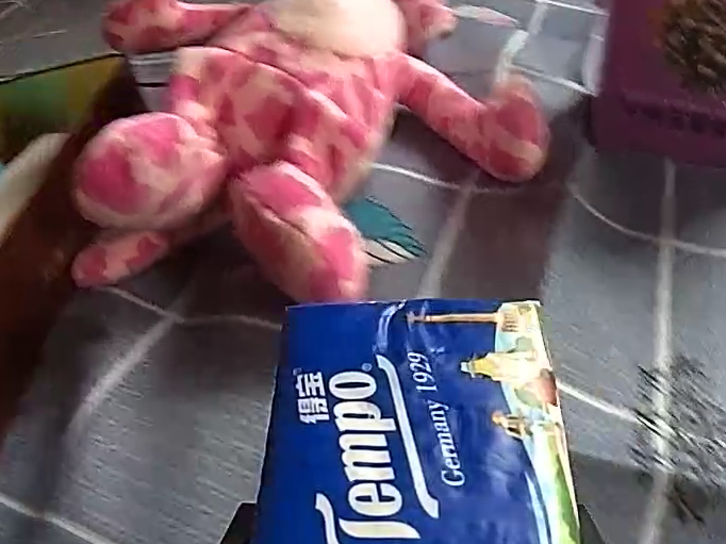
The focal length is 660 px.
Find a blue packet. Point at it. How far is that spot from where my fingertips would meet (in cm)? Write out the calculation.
Where the fingertips would meet: at (415, 523), depth ≈ 12.9 cm
Blue packet: at (415, 539), depth ≈ 9.3 cm
Forward = object depth - fingertip depth = 9.3 - 12.9 = -3.6 cm
Right of the fingertips ≈ 0.0 cm
Down from the fingertips ≈ -0.8 cm
Distance = sqrt(forward^2 + right^2 + down^2) = sqrt((-3.6)^2 + 0.0^2 + (-0.8)^2) = 3.7 cm
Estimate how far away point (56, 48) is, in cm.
47.7
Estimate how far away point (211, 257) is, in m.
0.283
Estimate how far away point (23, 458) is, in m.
0.214
